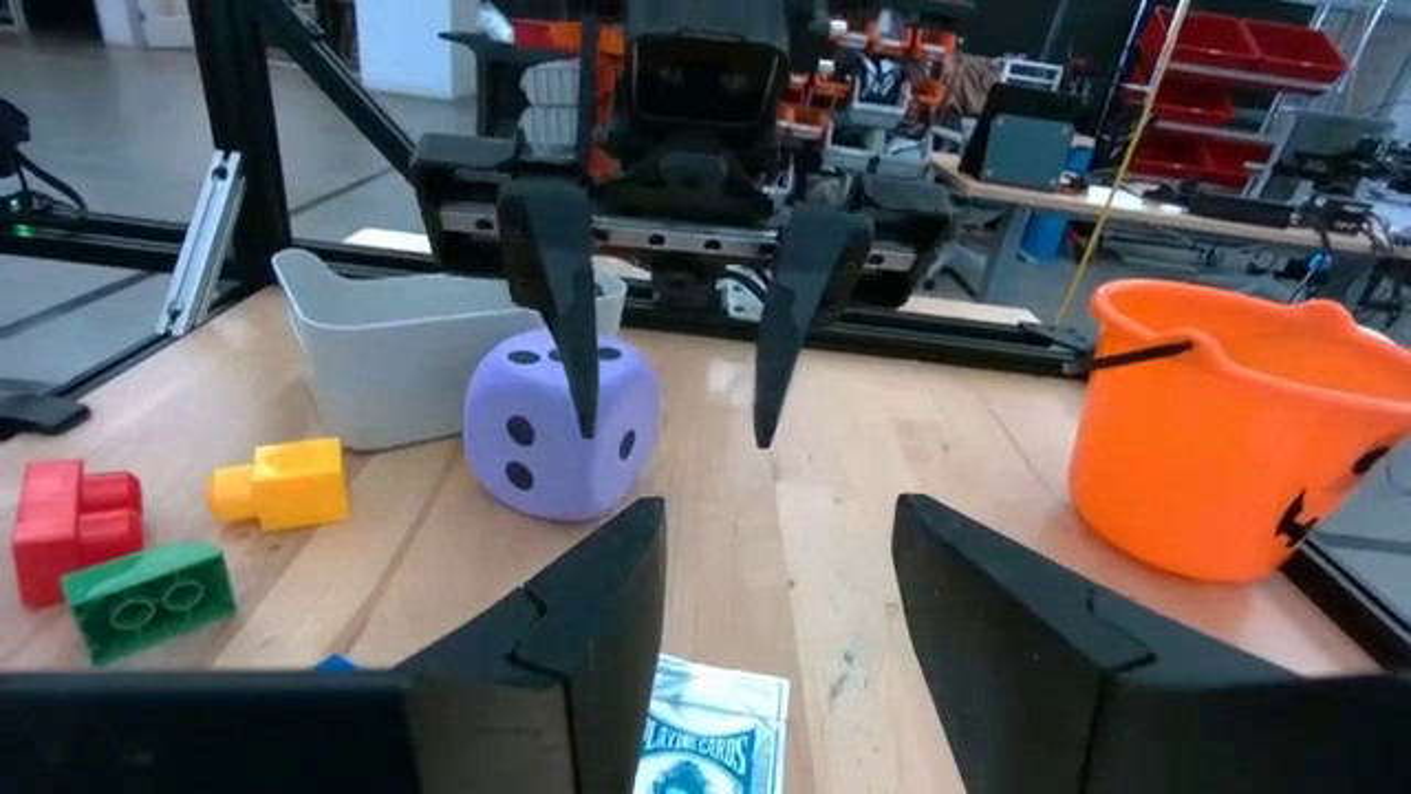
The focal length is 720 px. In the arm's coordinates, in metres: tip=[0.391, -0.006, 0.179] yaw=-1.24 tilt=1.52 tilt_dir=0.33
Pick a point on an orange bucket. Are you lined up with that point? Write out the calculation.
Orange bucket: at (1237, 428)
Spot straight below the gripper: below the image
Gap right in the image ≈ 0.247 m
Gap up in the image ≈ 0.212 m
Image right, in the arm's axes = (cos(yaw), sin(yaw)) = (cos(-1.24), sin(-1.24)) = (0.325, -0.946)
Image up, in the arm's axes = (-sin(yaw), cos(yaw)) = (0.946, 0.325)
Move = gap right × image right + gap up × image up = 0.247 × (0.325, -0.946) + 0.212 × (0.946, 0.325) = (0.281, -0.165) m
Goal = tip + move = (0.391, -0.006) + (0.281, -0.165) = (0.672, -0.171) m
Distance to move = √(0.281² + (-0.165)²) = 0.326 m
Lined up (within 0.02 m)? 0.326 ≥ 0.02, so no
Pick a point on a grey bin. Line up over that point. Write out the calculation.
Grey bin: at (400, 334)
Spot straight below the gripper: below the image
Gap right in the image ≈ -0.168 m
Gap up in the image ≈ 0.267 m
Image right, in the arm's axes = (cos(yaw), sin(yaw)) = (cos(-1.24), sin(-1.24)) = (0.325, -0.946)
Image up, in the arm's axes = (-sin(yaw), cos(yaw)) = (0.946, 0.325)
Move = gap right × image right + gap up × image up = -0.168 × (0.325, -0.946) + 0.267 × (0.946, 0.325) = (0.198, 0.246) m
Goal = tip + move = (0.391, -0.006) + (0.198, 0.246) = (0.589, 0.240) m
Distance to move = √(0.198² + 0.246²) = 0.316 m
Lined up already (within 0.02 m)? 0.316 ≥ 0.02, so no
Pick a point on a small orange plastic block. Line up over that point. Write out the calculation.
Small orange plastic block: at (287, 492)
Spot straight below the gripper: below the image
Gap right in the image ≈ -0.197 m
Gap up in the image ≈ 0.198 m
Image right, in the arm's axes = (cos(yaw), sin(yaw)) = (cos(-1.24), sin(-1.24)) = (0.325, -0.946)
Image up, in the arm's axes = (-sin(yaw), cos(yaw)) = (0.946, 0.325)
Move = gap right × image right + gap up × image up = -0.197 × (0.325, -0.946) + 0.198 × (0.946, 0.325) = (0.123, 0.251) m
Goal = tip + move = (0.391, -0.006) + (0.123, 0.251) = (0.514, 0.245) m
Distance to move = √(0.123² + 0.251²) = 0.280 m
Lined up already (within 0.02 m)? 0.280 ≥ 0.02, so no
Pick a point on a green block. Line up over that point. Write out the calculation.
Green block: at (148, 594)
Spot straight below the gripper: below the image
Gap right in the image ≈ -0.213 m
Gap up in the image ≈ 0.127 m
Image right, in the arm's axes = (cos(yaw), sin(yaw)) = (cos(-1.24), sin(-1.24)) = (0.325, -0.946)
Image up, in the arm's axes = (-sin(yaw), cos(yaw)) = (0.946, 0.325)
Move = gap right × image right + gap up × image up = -0.213 × (0.325, -0.946) + 0.127 × (0.946, 0.325) = (0.051, 0.243) m
Goal = tip + move = (0.391, -0.006) + (0.051, 0.243) = (0.442, 0.237) m
Distance to move = √(0.051² + 0.243²) = 0.248 m
Lined up already (within 0.02 m)? 0.248 ≥ 0.02, so no
